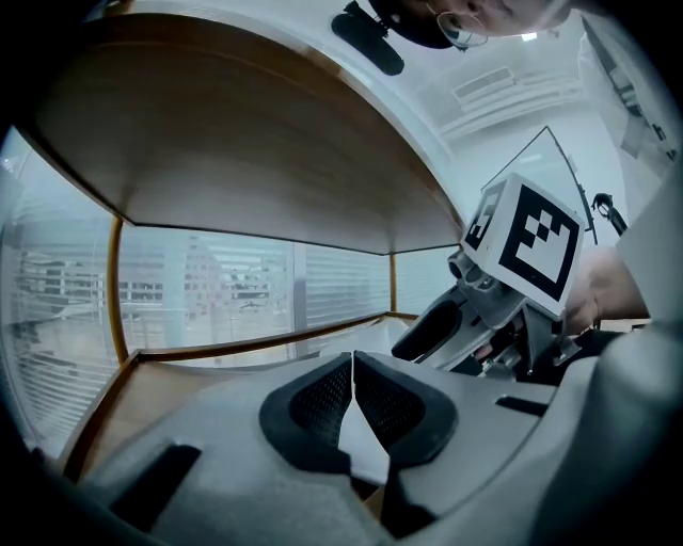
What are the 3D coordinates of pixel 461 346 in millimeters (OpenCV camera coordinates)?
(83, 53, 95)

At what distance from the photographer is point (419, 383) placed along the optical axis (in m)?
0.064

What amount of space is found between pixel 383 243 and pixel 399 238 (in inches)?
2.26

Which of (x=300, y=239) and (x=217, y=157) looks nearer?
(x=217, y=157)

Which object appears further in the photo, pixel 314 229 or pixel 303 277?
pixel 303 277

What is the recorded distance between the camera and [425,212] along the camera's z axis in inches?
7.57

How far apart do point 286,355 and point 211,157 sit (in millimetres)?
429

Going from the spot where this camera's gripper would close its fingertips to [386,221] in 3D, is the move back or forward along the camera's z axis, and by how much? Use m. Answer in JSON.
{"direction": "forward", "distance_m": 0.120}

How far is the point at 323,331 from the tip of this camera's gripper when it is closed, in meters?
0.305

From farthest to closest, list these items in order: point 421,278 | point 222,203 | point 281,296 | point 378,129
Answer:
point 421,278, point 281,296, point 222,203, point 378,129

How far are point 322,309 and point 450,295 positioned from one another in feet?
1.284

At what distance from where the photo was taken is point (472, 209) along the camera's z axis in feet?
5.713

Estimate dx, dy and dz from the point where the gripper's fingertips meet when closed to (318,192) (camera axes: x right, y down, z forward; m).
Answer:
(-0.034, -0.131, 0.035)

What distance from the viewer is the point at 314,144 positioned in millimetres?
83

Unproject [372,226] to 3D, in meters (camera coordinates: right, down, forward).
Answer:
(0.045, -0.076, 0.256)

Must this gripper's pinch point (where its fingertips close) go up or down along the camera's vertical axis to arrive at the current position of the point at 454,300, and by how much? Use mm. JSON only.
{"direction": "up", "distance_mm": 27}

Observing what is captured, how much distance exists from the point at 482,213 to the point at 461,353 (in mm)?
107

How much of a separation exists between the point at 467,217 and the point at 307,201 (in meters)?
2.411

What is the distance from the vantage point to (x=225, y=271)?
322mm

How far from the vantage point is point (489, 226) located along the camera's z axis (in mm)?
81

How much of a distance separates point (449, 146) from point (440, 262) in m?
2.350

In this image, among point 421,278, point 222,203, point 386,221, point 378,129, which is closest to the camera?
point 378,129

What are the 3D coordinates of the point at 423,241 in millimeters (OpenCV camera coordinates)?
(182, -74, 354)

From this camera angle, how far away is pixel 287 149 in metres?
0.086

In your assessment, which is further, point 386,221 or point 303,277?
point 303,277

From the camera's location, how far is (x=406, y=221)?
0.743ft

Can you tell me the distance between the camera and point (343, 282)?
54.4cm
